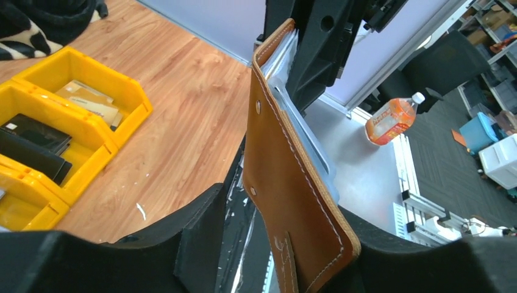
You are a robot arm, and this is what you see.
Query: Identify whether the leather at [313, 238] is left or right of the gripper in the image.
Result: Right.
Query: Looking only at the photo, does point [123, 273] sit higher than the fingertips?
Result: No.
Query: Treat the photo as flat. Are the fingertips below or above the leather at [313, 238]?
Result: Above.
